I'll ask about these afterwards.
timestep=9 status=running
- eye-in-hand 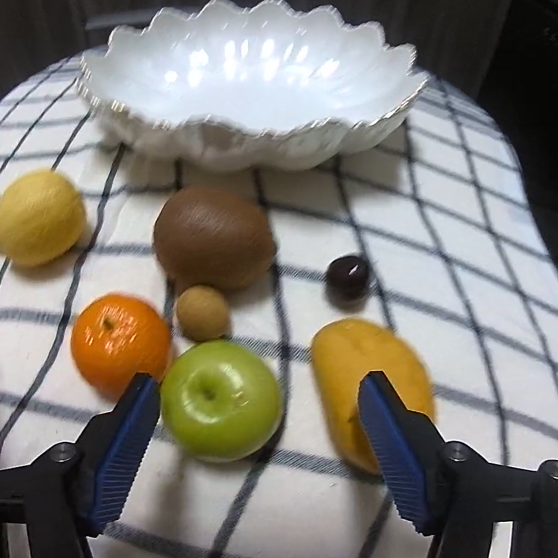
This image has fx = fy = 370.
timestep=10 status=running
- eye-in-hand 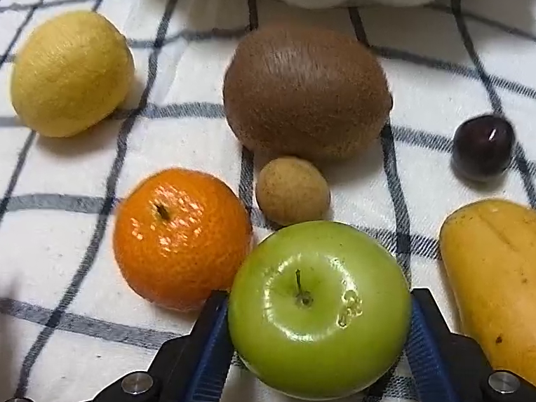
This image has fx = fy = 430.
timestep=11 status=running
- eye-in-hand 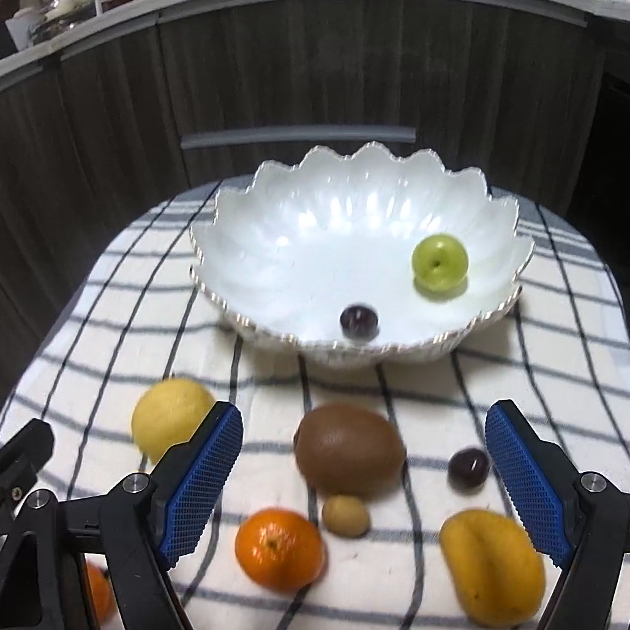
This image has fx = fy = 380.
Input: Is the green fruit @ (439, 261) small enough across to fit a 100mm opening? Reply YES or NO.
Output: YES.
